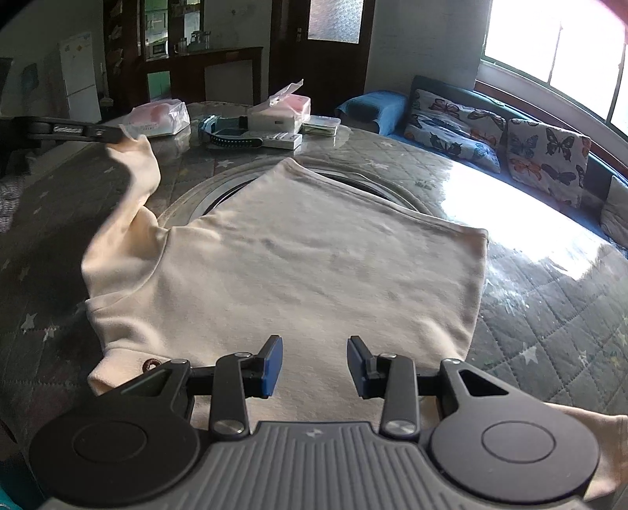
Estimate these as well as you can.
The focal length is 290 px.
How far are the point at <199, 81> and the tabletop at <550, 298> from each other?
Somewhere around 275.0 centimeters.

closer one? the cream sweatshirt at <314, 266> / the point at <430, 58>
The cream sweatshirt at <314, 266>, I think.

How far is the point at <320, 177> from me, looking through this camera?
I'd estimate 36.8 centimeters.

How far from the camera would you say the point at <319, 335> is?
Maybe 20.4 centimeters.

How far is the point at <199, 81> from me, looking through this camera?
Roughly 199.9 centimeters from the viewpoint.

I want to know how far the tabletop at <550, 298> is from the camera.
About 24.9 centimeters from the camera.

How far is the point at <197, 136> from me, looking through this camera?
Close to 47.3 centimeters.

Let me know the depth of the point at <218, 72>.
Estimated at 203.7 centimeters.

